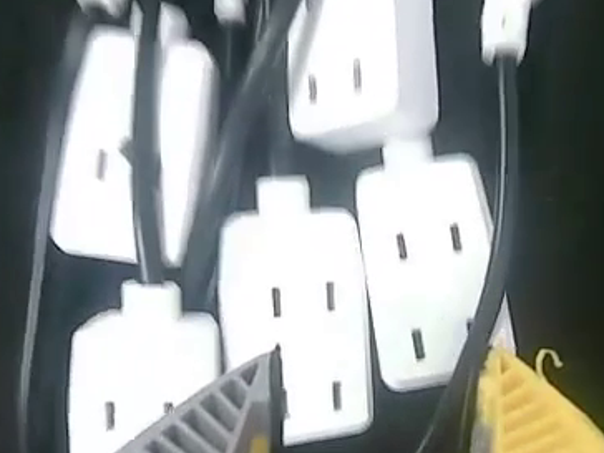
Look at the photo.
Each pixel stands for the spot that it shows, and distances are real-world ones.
Between pixel x=541, y=52 and pixel x=58, y=326, how far is it? Roughly is fine. Spell it out.
five inches
Estimate how far from the lens pixel x=541, y=52 is. Roughly is fine. Spell it out.
seven inches
Is pixel x=161, y=216 less than 3 inches out from the lens?
no
In three-dimensional space, how far apart are pixel x=414, y=407 and pixel x=27, y=193? Roughly is fine. Spell it out.
four inches
Give the 3D distance separating pixel x=589, y=224 and pixel x=161, y=216. Roughly is fine. Spell it out.
four inches
What's the range from the camera to pixel x=58, y=326? Roughly is fine. Spell it out.
seven inches
Are the camera and pixel x=586, y=45 less than 4 inches apart?
no
